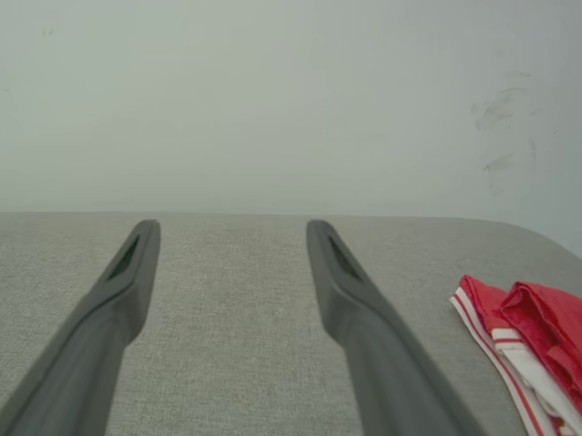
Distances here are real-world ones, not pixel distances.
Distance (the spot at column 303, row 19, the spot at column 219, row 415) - 54.5 cm
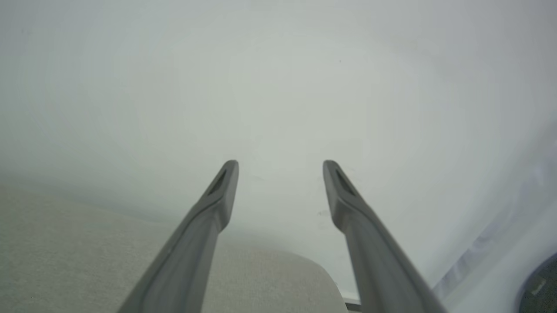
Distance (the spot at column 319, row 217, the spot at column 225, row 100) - 38.8 cm
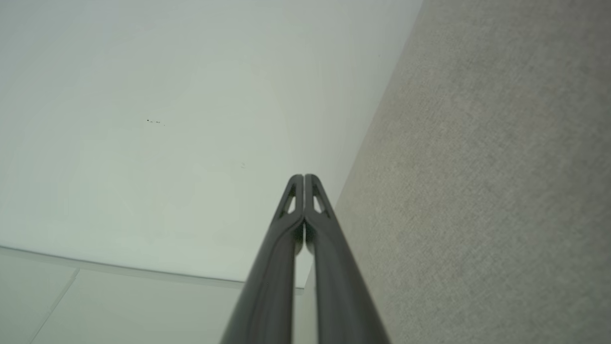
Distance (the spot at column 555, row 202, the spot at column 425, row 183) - 10.5 cm
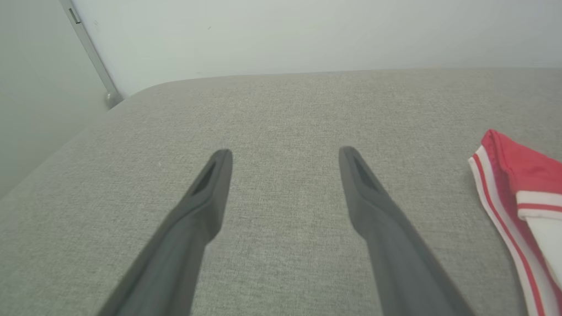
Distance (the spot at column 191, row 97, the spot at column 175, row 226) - 38.4 cm
